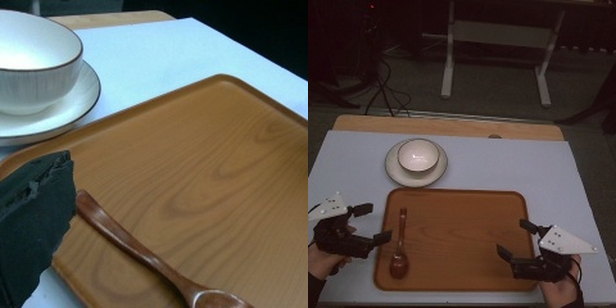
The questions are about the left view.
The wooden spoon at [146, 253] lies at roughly 20 cm from the camera.
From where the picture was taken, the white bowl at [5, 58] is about 28 cm away.
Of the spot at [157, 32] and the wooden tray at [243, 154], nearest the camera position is the wooden tray at [243, 154].
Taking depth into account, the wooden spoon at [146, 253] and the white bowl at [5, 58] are 23 cm apart.
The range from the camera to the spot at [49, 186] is 8 cm.
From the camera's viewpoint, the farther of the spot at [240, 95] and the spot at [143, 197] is the spot at [240, 95].
